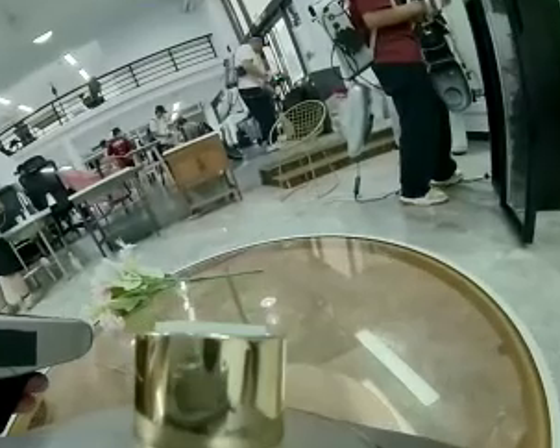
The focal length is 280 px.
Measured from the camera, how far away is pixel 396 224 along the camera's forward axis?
146.7cm

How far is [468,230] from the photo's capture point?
1234 millimetres

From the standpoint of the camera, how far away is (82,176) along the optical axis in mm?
2863

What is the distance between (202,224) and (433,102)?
199.0 centimetres

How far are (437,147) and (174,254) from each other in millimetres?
1854

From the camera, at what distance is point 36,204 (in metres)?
2.62

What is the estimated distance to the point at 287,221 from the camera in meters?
1.98

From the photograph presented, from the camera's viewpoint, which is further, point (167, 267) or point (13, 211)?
point (13, 211)

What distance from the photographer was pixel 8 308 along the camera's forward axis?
1937 millimetres

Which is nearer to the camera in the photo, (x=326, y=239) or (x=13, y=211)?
(x=326, y=239)

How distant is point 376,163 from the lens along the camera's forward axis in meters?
2.78

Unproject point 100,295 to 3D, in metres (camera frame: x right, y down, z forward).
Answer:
(-0.282, 0.106, 0.371)

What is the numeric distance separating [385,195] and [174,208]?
2198mm

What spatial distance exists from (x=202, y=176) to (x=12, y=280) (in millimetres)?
2240

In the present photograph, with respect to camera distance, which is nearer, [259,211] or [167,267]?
[167,267]

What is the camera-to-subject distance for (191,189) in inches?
116.54

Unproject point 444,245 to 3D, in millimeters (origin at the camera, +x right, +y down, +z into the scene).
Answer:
(710, 68, 1180)

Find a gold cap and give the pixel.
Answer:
(209, 389)
